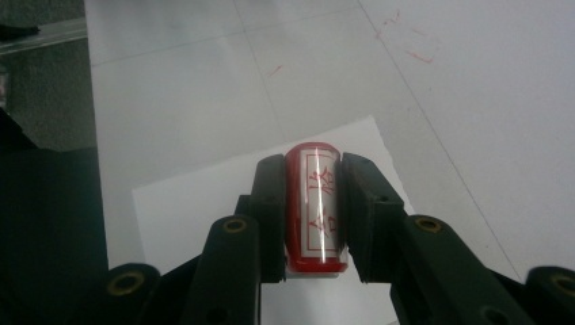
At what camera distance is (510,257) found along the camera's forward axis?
155mm

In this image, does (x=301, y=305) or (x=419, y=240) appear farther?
(x=301, y=305)

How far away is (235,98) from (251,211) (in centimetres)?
12.7

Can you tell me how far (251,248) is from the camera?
0.206 feet

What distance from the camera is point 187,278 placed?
0.07m

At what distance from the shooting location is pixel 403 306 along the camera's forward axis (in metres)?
0.07

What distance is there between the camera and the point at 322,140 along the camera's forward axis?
17.8 centimetres

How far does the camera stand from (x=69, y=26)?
1005 millimetres

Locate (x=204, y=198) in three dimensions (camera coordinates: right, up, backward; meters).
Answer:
(-0.046, -0.020, -0.162)

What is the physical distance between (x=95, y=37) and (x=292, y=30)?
13.8 cm

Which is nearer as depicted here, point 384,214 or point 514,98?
point 384,214

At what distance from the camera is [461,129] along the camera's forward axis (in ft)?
0.61

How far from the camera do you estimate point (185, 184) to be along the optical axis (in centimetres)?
16.5

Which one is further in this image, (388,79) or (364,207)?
(388,79)

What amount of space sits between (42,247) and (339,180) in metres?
0.23

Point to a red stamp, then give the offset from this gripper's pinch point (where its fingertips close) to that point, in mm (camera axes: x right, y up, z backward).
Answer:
(313, 203), offset (-1, -6, 22)

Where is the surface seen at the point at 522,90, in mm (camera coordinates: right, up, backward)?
(160, 49, -199)
